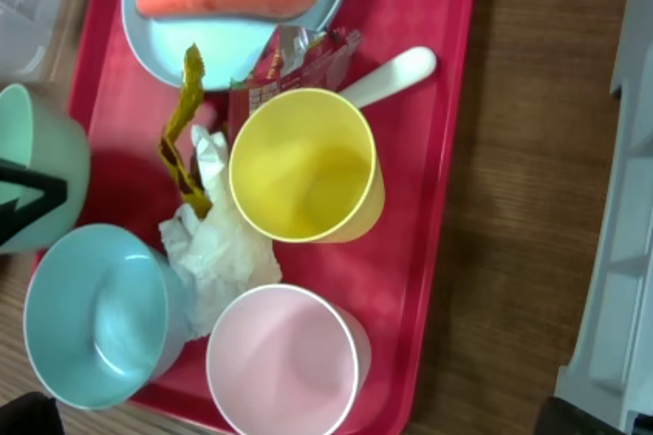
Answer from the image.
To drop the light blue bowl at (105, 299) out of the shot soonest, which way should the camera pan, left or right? Right.
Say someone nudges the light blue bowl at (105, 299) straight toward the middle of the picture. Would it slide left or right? Right.
